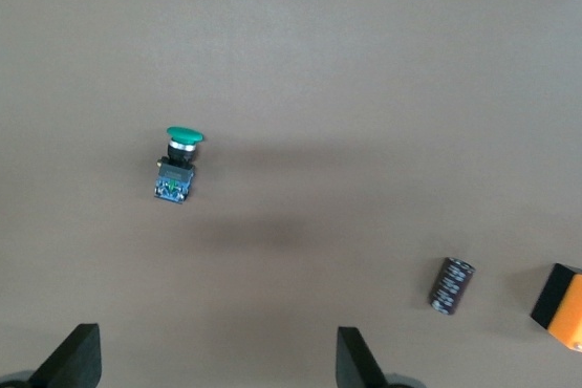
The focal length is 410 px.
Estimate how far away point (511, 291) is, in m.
0.491
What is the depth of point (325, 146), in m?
0.453
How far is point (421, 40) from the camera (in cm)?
42.6
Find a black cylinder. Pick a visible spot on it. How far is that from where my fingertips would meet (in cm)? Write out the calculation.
Where the fingertips would meet: at (222, 337), depth ≈ 16.4 cm
Black cylinder: at (452, 284), depth ≈ 46.5 cm
Forward = object depth - fingertip depth = 46.5 - 16.4 = 30.1 cm
Right of the fingertips ≈ 24.5 cm
Down from the fingertips ≈ 5.0 cm
Total distance = √(forward² + right² + down²) = √(30.1² + 24.5² + 5.0²) = 39.1 cm
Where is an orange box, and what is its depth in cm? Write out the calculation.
Location: (560, 309)
Opposite edges: (556, 263), (556, 338)
Span in pixels = 338 - 263 = 75 px
True span ≈ 8.5 cm
Depth = focal length · true span / span in pixels = 410 · 8.5 / 75 = 46.5 cm
